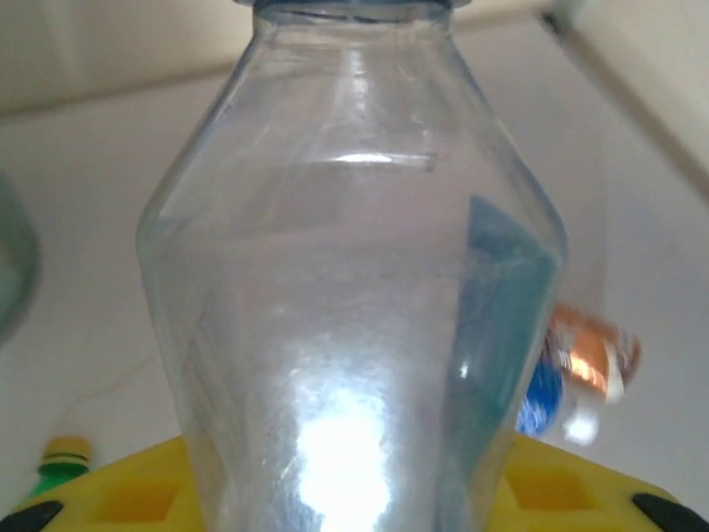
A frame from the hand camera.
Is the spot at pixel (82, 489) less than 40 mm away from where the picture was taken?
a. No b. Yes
a.
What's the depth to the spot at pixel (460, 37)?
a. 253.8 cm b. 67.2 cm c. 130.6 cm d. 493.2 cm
b.
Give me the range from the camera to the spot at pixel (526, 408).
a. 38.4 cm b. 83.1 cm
a.
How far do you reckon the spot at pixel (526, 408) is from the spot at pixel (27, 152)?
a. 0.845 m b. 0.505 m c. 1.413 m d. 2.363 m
b.
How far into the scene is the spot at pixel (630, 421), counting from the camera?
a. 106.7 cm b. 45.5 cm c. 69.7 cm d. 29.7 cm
b.
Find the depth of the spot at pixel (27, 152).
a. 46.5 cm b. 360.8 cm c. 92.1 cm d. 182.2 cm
a.
